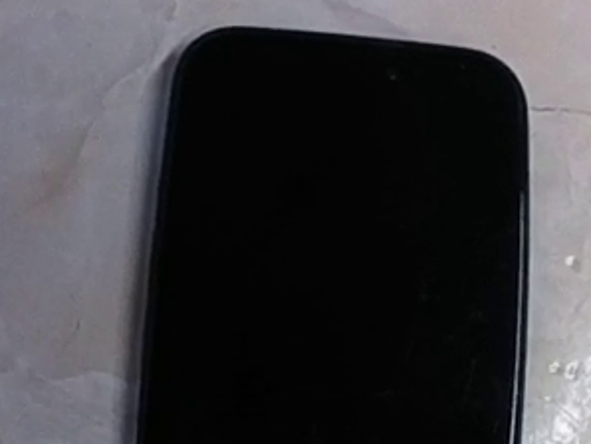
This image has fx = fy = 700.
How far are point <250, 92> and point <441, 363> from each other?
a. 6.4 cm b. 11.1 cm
a
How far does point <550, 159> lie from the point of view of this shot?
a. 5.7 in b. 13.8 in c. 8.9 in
a
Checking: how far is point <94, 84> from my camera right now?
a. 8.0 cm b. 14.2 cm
b
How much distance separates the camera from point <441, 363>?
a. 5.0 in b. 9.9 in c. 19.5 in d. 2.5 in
a
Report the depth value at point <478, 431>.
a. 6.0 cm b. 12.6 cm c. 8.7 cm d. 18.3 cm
b
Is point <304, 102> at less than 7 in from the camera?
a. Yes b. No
a
